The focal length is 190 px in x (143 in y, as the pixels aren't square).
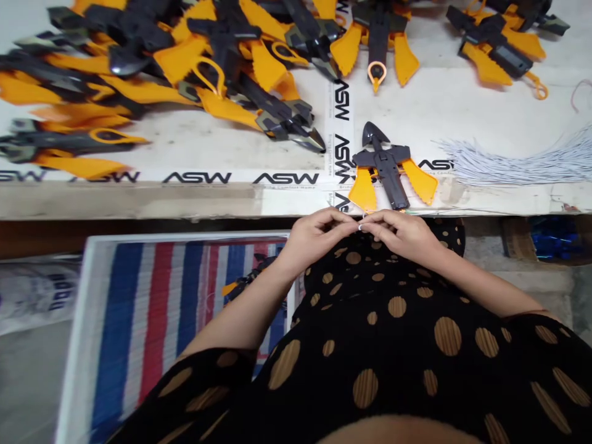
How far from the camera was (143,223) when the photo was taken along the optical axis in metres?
1.620

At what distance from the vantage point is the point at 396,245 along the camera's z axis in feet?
0.753

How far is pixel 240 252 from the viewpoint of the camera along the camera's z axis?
134.8 cm

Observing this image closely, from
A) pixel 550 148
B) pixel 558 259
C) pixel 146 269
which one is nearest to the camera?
pixel 550 148

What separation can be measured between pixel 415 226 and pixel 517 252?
1000mm

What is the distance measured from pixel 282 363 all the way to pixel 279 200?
297 millimetres

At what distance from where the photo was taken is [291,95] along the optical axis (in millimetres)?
386

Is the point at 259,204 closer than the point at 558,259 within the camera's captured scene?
Yes

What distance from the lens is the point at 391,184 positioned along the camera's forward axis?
0.288 meters

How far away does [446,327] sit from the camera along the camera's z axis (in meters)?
0.161

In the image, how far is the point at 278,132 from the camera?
37.5 cm

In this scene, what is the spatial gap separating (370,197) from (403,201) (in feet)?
0.192

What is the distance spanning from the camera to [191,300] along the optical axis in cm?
135.6

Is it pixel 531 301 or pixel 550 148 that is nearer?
pixel 531 301

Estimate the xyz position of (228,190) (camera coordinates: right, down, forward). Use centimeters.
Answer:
(-10.4, -7.5, 44.0)

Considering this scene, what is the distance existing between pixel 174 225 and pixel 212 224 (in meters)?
0.226

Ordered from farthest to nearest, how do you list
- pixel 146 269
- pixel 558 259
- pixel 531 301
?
pixel 146 269 > pixel 558 259 > pixel 531 301

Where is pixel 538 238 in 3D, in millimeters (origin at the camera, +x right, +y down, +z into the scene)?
(1148, 114, 570)

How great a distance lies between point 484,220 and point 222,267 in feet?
5.207

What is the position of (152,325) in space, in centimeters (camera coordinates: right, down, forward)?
(-53.5, 57.8, 118.9)

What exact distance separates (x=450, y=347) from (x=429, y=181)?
0.295 metres

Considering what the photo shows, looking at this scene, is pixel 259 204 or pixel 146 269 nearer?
pixel 259 204

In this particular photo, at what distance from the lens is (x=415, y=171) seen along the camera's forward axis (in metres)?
0.286
